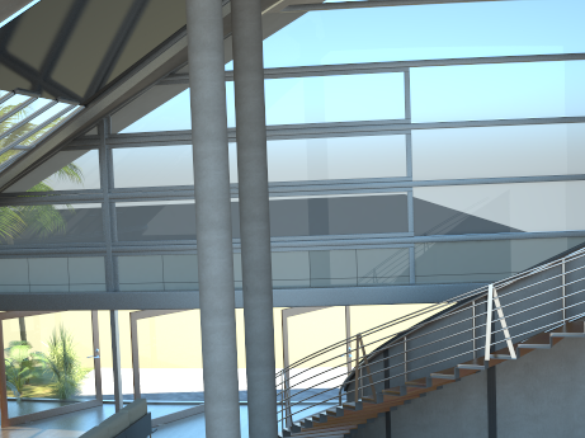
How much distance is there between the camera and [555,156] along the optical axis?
17.8 metres

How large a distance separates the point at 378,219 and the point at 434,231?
0.90m

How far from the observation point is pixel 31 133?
16.8m

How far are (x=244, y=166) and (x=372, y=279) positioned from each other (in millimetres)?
4591

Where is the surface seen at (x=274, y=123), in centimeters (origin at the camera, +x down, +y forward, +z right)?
(-151, 1811, -28)

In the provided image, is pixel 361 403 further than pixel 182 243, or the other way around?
pixel 182 243

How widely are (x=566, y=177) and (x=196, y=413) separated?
7.40m

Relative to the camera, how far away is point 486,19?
17815 mm

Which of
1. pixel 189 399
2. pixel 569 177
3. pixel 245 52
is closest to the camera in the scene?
pixel 245 52

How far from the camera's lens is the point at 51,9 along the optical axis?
12.4 m

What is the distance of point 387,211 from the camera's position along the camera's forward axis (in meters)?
18.0

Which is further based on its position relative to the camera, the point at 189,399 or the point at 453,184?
the point at 189,399

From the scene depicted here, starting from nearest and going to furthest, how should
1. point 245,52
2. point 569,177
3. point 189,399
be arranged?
point 245,52, point 569,177, point 189,399

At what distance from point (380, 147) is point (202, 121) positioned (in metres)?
6.55

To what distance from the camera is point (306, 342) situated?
18.3 meters

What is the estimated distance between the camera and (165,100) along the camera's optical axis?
725 inches

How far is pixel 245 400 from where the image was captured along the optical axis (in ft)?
67.2

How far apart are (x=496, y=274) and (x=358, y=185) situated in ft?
8.56

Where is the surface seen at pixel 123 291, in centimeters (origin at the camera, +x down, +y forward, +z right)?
(119, 1850, -279)

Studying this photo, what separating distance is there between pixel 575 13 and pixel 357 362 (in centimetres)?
776

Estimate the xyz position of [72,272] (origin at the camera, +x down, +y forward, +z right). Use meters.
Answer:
(0.90, 18.92, -3.70)

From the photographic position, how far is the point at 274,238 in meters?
18.2
